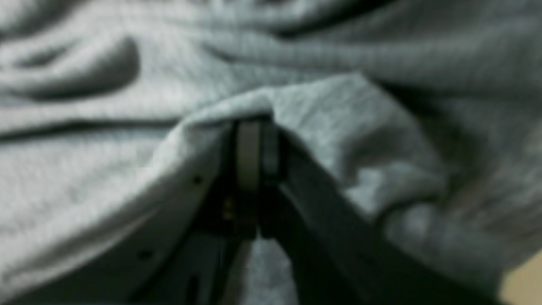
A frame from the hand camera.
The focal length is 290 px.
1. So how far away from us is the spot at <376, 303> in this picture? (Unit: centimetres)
4.8 cm.
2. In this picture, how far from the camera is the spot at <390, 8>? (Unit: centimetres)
About 10.3 cm.
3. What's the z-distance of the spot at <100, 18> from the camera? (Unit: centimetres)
12.9 cm from the camera.
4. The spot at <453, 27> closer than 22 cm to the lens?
Yes
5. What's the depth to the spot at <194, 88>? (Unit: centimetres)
Depth: 11.9 cm.
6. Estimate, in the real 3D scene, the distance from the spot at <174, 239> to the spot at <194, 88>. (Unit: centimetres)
Roughly 7.5 cm in a straight line.
